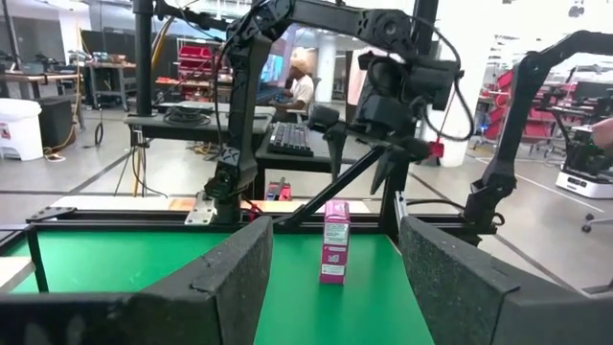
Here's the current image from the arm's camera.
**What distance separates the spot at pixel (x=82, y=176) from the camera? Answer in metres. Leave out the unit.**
2.927

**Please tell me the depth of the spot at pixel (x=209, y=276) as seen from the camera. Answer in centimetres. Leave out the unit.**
6.4

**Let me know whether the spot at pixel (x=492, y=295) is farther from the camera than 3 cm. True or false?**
True

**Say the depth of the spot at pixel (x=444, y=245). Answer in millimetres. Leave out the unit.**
80

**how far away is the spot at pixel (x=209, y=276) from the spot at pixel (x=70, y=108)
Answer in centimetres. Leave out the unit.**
464.9

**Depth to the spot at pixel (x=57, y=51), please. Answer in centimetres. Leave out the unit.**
432.7

